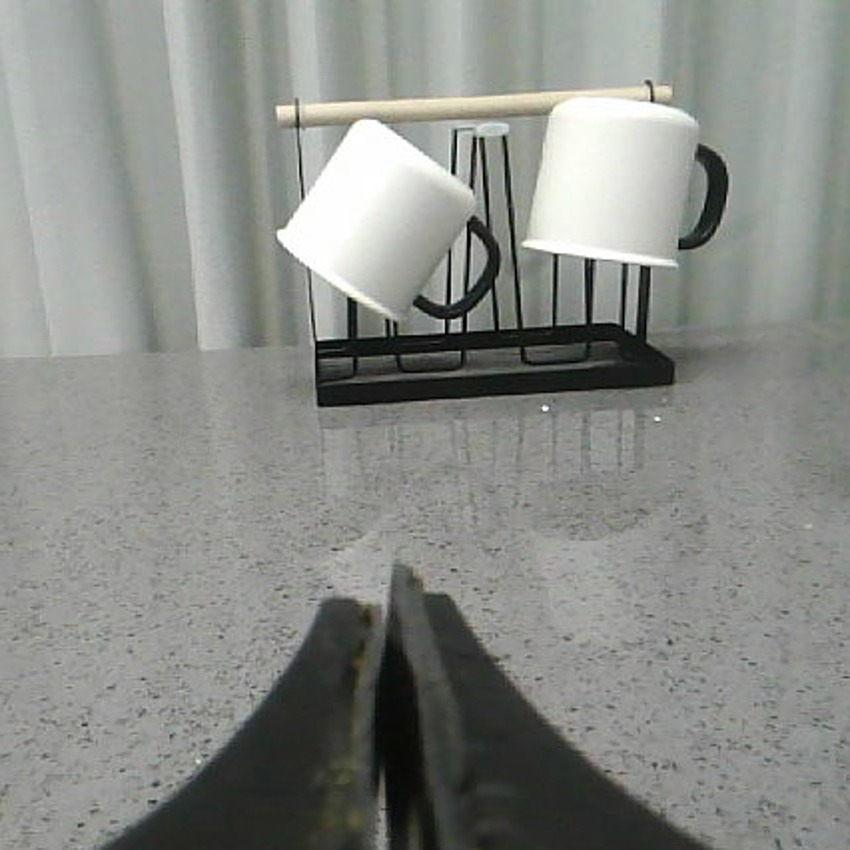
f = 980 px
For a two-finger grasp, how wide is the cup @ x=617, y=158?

Something like 8.6 cm.

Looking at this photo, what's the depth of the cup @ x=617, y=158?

Depth: 54.5 cm.

